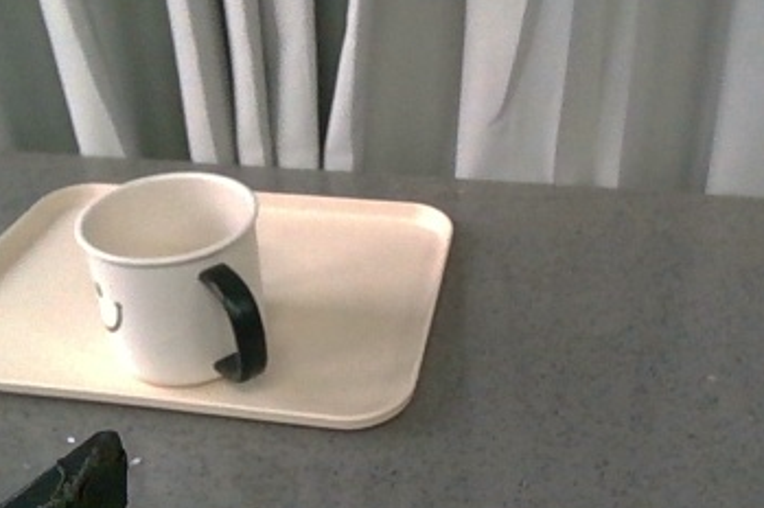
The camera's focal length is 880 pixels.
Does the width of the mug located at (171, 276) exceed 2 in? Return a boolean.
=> true
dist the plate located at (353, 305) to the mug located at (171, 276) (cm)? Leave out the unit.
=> 14.1
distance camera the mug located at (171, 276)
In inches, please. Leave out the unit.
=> 16.7
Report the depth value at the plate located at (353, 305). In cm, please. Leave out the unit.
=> 53.8
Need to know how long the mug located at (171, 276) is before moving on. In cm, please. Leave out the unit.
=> 12.2
